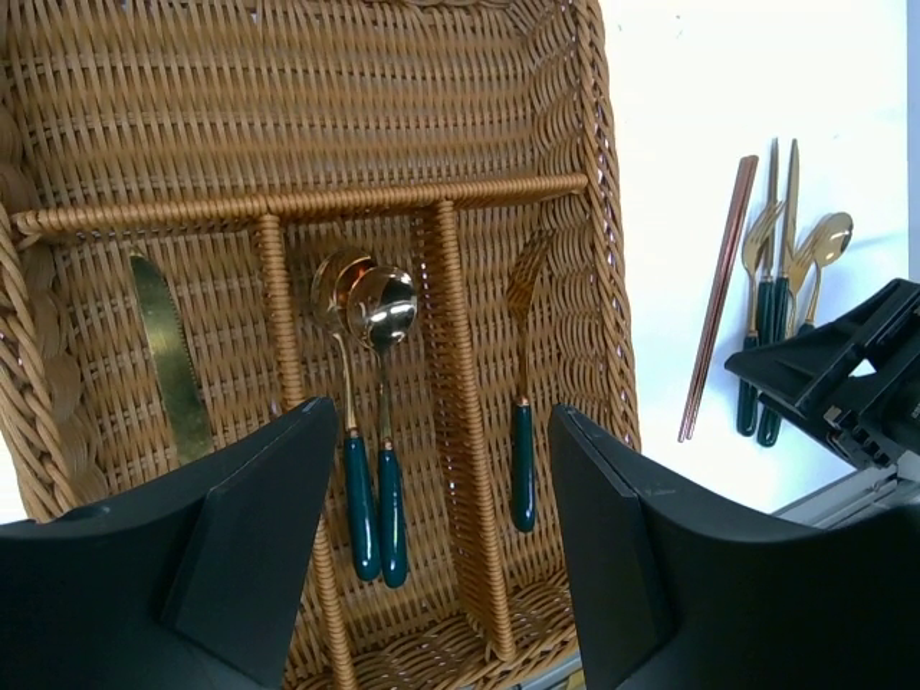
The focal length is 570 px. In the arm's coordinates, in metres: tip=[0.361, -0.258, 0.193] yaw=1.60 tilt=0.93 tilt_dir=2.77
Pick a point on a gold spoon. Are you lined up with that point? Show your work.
Gold spoon: pixel (381, 301)
Where the gripper would land if lowered vertically: (302, 365)
Gap right in the image ≈ 0.033 m
Gap up in the image ≈ 0.033 m
Image right, in the arm's axes = (cos(yaw), sin(yaw)) = (cos(1.60), sin(1.60)) = (-0.029, 1.000)
Image up, in the arm's axes = (-sin(yaw), cos(yaw)) = (-1.000, -0.029)
Move = gap right · image right + gap up · image up = 0.033 · (-0.029, 1.000) + 0.033 · (-1.000, -0.029) = (-0.034, 0.032) m
Target = tip + move = (0.361, -0.258) + (-0.034, 0.032) = (0.327, -0.226) m
Distance to move = √((-0.034)² + 0.032²) = 0.047 m
Lined up (within 0.02 m)? 0.047 ≥ 0.02, so no
